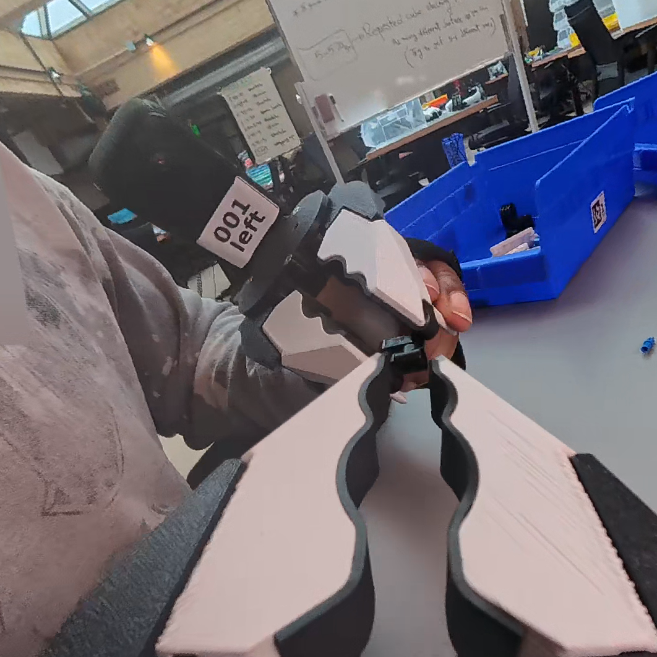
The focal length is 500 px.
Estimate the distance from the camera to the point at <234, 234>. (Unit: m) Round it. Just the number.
0.28

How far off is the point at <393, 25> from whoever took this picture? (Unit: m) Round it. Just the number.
2.33

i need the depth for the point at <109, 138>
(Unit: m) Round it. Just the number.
0.24

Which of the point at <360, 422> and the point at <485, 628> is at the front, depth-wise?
point at <485, 628>

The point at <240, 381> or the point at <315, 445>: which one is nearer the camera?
point at <315, 445>

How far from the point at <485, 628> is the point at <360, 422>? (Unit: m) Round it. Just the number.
0.05

